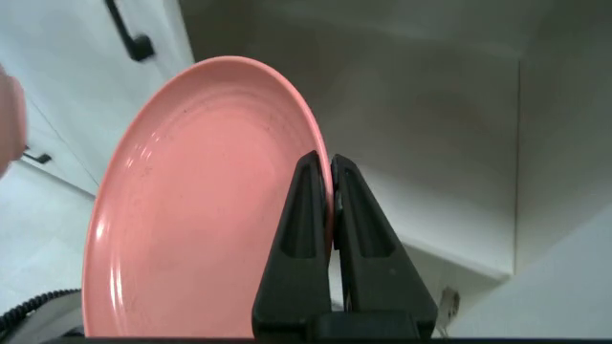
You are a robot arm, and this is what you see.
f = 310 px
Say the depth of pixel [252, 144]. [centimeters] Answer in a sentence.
The range from the camera to pixel [252, 144] is 16 cm.
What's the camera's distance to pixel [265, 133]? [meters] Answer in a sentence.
The depth of pixel [265, 133] is 0.15 m.
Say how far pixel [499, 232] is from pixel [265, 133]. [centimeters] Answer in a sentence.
A string stretched from pixel [499, 232] to pixel [265, 133] would measure 33 cm.
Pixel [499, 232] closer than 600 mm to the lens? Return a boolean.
true
